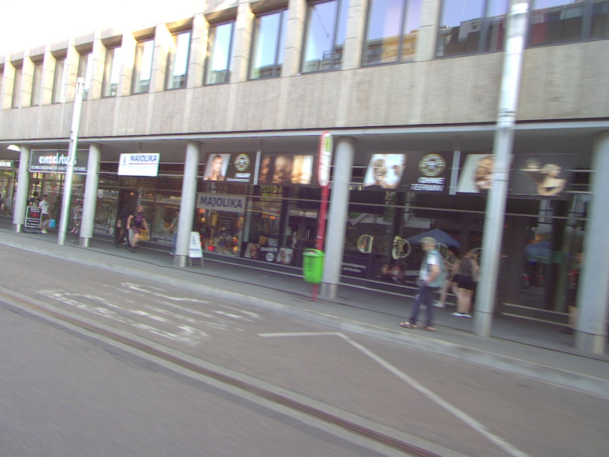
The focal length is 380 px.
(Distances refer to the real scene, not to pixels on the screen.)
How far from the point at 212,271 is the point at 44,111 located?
1049 cm

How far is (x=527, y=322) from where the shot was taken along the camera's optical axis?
9.50 metres

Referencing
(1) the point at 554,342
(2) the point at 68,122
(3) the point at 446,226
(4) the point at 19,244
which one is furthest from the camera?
(3) the point at 446,226

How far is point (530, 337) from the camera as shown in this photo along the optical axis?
24.5 feet

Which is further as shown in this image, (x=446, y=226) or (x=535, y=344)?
(x=446, y=226)

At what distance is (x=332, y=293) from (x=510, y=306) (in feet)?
16.3

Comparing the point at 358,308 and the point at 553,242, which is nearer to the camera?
the point at 358,308

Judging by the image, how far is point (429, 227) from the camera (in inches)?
678

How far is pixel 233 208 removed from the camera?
580 inches

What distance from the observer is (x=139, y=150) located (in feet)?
42.4

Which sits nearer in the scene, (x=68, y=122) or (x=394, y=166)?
(x=394, y=166)

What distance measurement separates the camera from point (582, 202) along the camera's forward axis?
9.90 meters

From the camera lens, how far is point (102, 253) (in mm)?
12800

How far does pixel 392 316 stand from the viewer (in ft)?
25.9

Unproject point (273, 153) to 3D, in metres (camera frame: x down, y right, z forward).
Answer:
(-1.97, -0.86, 10.31)

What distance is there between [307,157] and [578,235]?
714 centimetres

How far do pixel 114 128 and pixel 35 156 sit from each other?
5920 mm

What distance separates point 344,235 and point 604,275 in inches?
196

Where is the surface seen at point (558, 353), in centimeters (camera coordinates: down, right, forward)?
(203, 426, 648)

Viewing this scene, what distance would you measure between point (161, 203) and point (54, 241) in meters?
4.55

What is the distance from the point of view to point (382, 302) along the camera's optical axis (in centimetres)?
954

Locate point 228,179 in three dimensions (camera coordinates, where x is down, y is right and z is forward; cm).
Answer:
(-136, -224, 1095)

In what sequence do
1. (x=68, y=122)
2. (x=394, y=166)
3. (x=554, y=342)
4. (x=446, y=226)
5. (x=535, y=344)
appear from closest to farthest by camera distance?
1. (x=535, y=344)
2. (x=554, y=342)
3. (x=394, y=166)
4. (x=68, y=122)
5. (x=446, y=226)
